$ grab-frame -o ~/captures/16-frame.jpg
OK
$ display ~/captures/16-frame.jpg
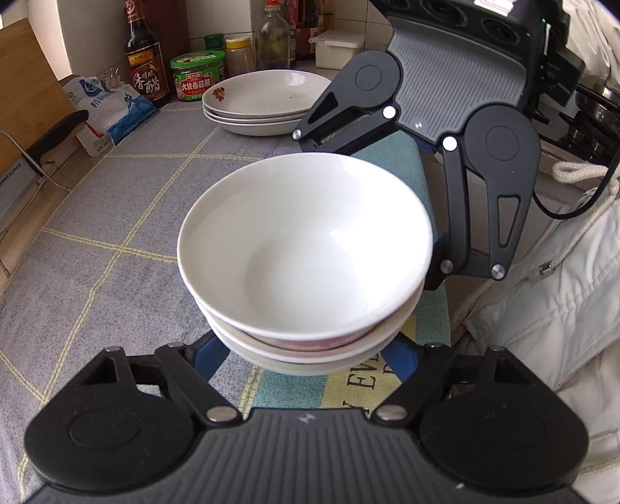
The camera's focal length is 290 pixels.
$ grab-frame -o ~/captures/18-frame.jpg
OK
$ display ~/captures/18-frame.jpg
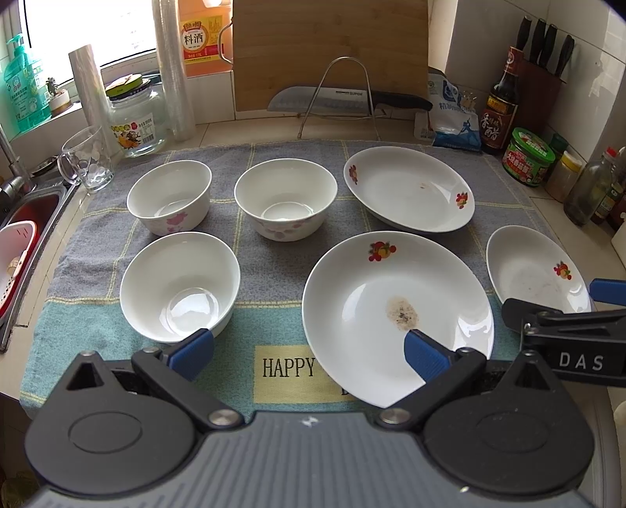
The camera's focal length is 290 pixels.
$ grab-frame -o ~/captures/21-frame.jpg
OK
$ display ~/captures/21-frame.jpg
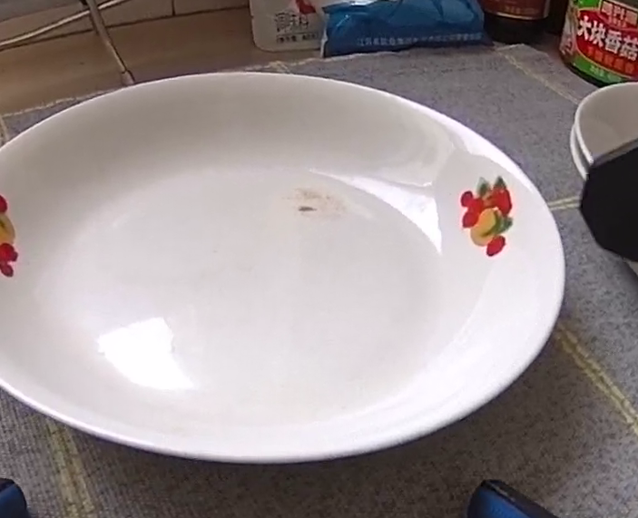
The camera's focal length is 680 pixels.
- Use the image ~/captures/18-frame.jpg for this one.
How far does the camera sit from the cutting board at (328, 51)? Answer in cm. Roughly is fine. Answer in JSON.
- {"answer_cm": 39}
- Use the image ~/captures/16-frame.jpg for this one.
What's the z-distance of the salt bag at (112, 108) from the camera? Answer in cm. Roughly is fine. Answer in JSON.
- {"answer_cm": 33}
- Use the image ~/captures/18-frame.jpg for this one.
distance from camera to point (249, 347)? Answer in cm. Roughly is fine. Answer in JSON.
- {"answer_cm": 25}
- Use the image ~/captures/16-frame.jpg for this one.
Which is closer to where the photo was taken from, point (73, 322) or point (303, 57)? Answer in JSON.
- {"answer": "point (73, 322)"}
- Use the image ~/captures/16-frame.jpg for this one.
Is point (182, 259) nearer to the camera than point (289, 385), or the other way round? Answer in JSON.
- {"answer": "point (182, 259)"}
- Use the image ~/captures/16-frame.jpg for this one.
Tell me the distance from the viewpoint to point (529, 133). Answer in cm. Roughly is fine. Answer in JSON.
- {"answer_cm": 9}
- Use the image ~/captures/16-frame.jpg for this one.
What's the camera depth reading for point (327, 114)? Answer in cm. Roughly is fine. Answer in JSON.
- {"answer_cm": 16}
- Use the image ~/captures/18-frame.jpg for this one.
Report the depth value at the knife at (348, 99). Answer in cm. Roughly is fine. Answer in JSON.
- {"answer_cm": 44}
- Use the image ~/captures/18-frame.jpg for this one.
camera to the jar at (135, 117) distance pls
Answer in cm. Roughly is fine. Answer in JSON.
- {"answer_cm": 38}
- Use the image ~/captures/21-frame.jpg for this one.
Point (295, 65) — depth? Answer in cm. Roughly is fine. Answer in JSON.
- {"answer_cm": 35}
